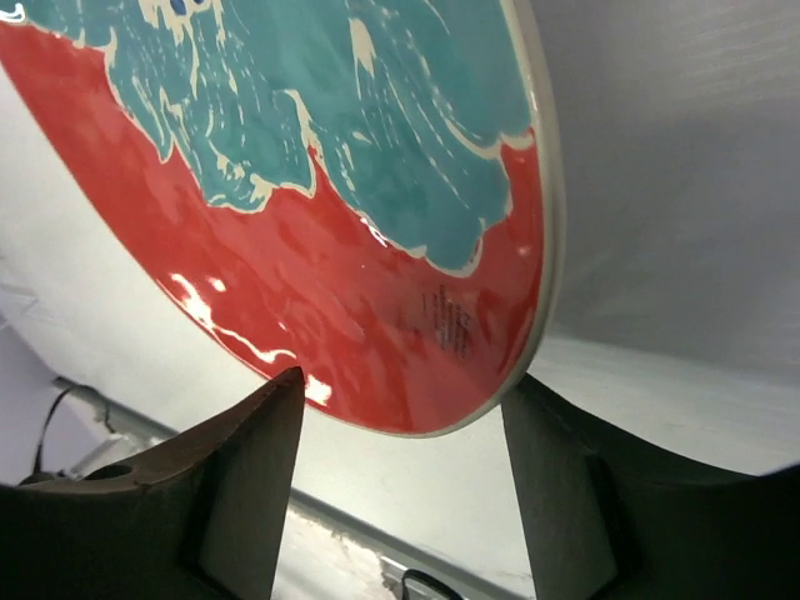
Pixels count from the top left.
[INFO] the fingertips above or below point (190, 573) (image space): Above
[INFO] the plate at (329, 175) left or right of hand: Left
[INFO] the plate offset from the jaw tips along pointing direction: 3.4 centimetres
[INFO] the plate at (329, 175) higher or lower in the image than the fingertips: Higher
